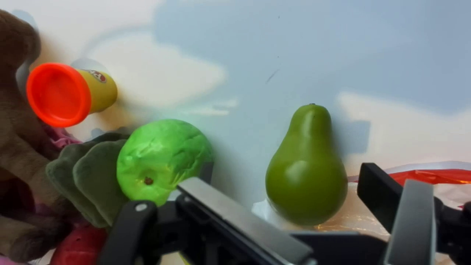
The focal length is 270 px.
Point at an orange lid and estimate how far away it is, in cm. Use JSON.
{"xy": [60, 95], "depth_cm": 22.0}
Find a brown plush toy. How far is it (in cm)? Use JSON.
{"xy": [17, 140], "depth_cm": 23.1}
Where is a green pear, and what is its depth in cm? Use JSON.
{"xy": [307, 172], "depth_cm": 19.4}
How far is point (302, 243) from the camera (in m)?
0.075
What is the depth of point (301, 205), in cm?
19.8
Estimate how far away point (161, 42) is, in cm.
24.7
